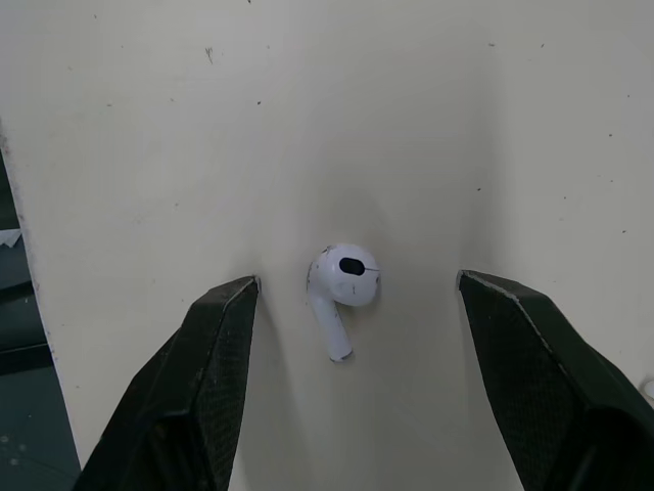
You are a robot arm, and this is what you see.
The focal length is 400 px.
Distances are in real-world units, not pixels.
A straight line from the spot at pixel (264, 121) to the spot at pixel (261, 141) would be 0.5 cm long.
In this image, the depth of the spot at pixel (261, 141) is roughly 10.0 cm.
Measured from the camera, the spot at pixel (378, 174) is 10.2 cm away.
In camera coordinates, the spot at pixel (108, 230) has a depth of 10.2 cm.
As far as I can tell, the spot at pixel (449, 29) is 9.9 cm from the camera.
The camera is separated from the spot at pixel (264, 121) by 10.0 cm.
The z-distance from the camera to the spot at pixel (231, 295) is 8.3 cm.
